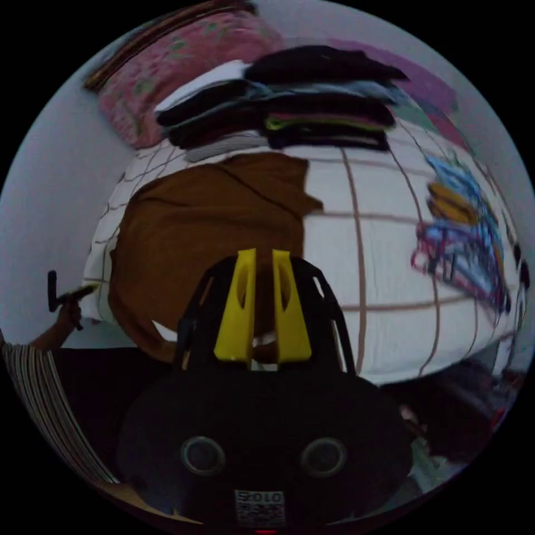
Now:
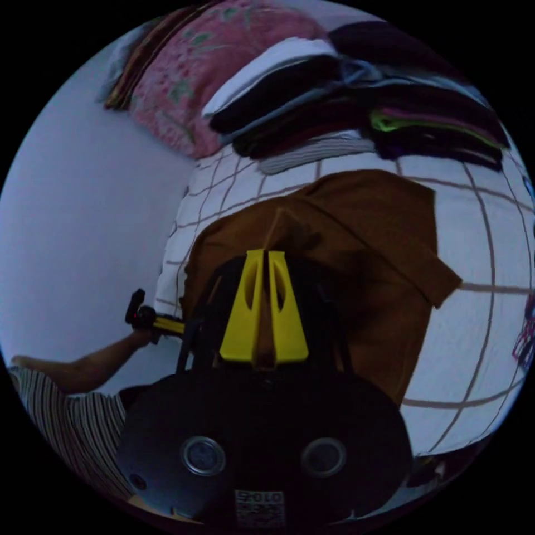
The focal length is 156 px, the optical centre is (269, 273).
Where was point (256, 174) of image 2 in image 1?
[183, 162]
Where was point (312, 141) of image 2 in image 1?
[224, 137]
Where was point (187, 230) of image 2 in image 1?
[118, 211]
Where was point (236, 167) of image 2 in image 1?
[169, 157]
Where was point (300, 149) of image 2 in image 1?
[215, 143]
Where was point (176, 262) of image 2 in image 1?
[103, 240]
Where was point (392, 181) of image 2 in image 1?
[272, 161]
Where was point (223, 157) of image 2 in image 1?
[160, 149]
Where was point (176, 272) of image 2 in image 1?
[104, 250]
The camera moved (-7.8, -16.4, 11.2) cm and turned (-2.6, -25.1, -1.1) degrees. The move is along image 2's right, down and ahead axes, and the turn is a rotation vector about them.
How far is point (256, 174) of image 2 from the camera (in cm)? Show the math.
In image 1: (183, 162)
Lens distortion: too large to triangulate
Depth ≈ 52.6 cm
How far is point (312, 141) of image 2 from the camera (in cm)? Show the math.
In image 1: (224, 137)
Lens distortion: too large to triangulate
Depth ≈ 32.0 cm
